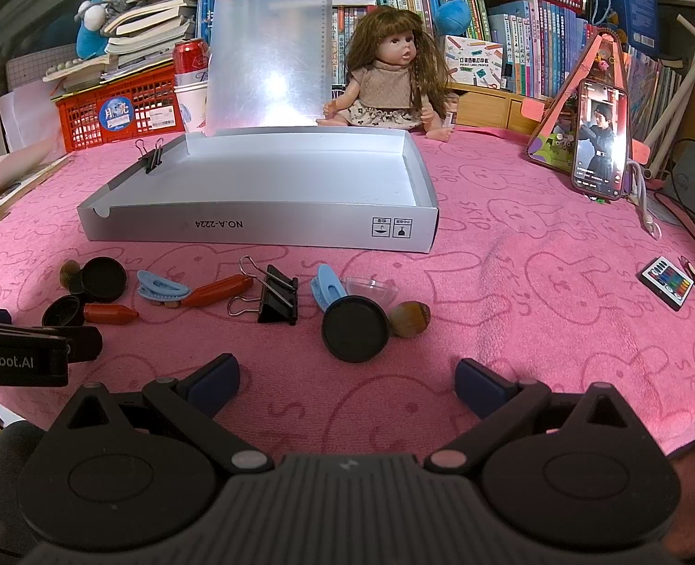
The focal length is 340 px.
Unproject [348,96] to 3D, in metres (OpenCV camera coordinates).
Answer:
(0.002, -0.313, 0.517)

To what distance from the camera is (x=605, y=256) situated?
0.814 feet

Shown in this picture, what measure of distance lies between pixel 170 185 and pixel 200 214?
0.15m

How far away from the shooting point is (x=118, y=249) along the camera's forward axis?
0.23 metres

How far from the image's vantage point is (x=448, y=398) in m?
0.15

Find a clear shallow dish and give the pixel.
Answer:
(371, 288)

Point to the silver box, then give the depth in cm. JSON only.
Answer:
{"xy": [263, 226], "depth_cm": 22.9}

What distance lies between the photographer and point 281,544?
0.124 feet

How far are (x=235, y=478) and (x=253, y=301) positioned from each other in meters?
0.15

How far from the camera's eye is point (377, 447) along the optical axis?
0.425 feet

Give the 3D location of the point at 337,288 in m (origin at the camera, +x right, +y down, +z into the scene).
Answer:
(-0.005, 0.003, 0.189)

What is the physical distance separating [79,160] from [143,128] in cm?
15.6

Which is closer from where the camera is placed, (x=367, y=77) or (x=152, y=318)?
(x=152, y=318)

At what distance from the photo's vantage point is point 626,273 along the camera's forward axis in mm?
229

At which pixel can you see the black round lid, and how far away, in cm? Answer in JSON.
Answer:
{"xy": [356, 322], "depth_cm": 16.7}

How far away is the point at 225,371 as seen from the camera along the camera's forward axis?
0.12m

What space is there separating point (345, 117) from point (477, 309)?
442mm

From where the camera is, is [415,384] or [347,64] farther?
[347,64]

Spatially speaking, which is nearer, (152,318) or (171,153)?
(152,318)

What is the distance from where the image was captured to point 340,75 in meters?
0.53
